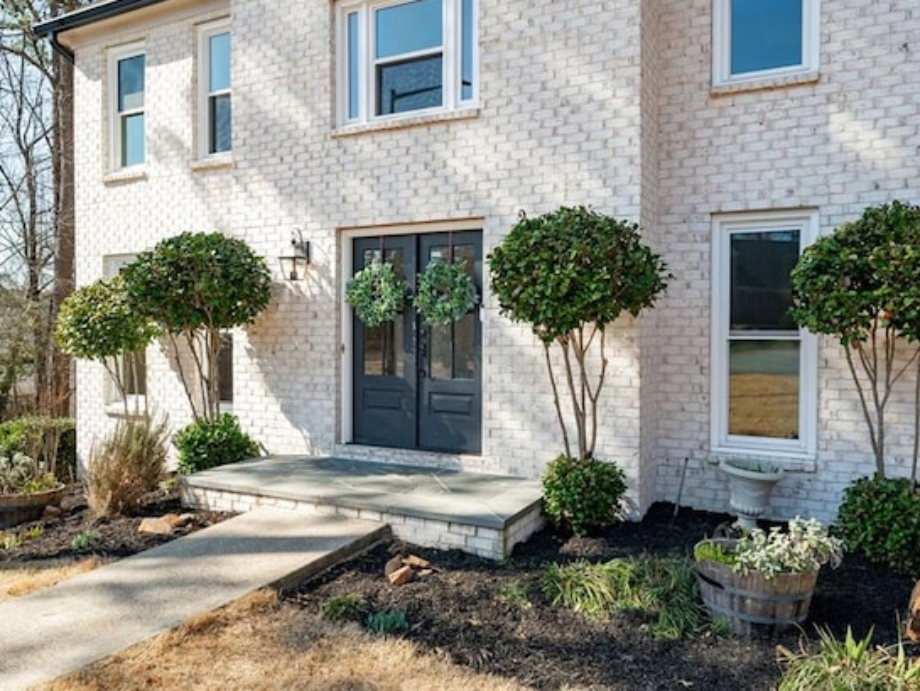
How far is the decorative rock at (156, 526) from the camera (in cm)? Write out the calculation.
Opposite edges: (138, 526), (174, 526)
Real span ≈ 29.7 cm
Span in the image = 174 - 138 = 36 px
Focal length ≈ 680 px
Depth = focal length * real span / span in the image = 680 * 29.7 / 36 = 561.0 cm
